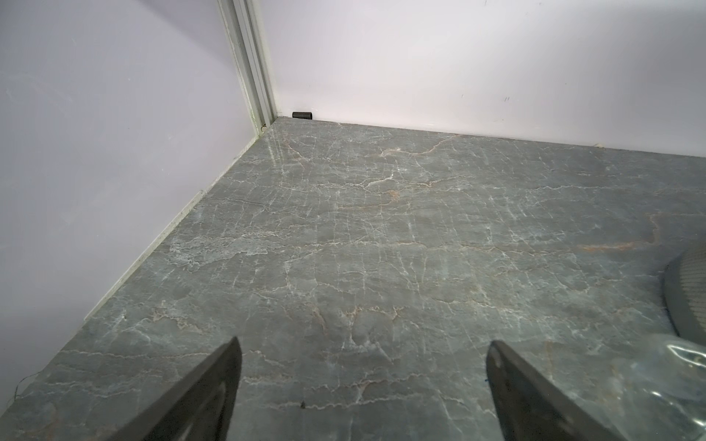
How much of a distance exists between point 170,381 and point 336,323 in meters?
0.116

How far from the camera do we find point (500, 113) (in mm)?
386

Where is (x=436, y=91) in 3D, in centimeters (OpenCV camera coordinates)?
(12.4, -18.3, 38.7)

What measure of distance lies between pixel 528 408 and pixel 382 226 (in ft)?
0.628

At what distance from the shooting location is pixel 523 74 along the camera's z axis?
349 millimetres

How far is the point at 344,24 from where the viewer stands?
0.357 m

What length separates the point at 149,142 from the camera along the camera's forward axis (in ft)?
0.890

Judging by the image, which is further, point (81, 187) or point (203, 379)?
point (81, 187)

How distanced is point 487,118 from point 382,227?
0.908ft

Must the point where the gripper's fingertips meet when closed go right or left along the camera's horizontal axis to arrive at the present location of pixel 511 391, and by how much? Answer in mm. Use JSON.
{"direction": "right", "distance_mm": 50}

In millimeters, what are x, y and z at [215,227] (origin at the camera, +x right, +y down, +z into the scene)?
(-150, 10, 261)

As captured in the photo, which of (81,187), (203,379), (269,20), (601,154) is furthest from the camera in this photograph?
(269,20)

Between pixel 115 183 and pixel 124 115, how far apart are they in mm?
64

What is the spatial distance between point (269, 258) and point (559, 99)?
0.442 meters

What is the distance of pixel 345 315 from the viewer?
19.5cm

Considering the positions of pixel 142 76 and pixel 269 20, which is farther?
pixel 269 20

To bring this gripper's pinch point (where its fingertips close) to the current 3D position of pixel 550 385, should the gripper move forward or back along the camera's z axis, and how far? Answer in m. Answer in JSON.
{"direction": "back", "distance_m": 0.024}

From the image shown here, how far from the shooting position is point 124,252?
255 mm

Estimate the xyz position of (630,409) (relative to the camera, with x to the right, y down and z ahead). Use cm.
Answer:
(16.7, 11.0, 15.1)

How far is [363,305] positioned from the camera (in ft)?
0.656

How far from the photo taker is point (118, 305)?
20.5 centimetres

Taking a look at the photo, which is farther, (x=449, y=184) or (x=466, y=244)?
(x=449, y=184)

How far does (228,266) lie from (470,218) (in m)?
0.245

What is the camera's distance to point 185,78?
30.7cm

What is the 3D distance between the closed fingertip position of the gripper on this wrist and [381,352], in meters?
0.093

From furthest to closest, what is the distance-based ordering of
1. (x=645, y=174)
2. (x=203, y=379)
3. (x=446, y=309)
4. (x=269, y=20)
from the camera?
(x=269, y=20)
(x=645, y=174)
(x=446, y=309)
(x=203, y=379)

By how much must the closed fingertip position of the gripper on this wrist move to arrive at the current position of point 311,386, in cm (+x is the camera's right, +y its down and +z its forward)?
(-2.9, 5.4, 6.9)
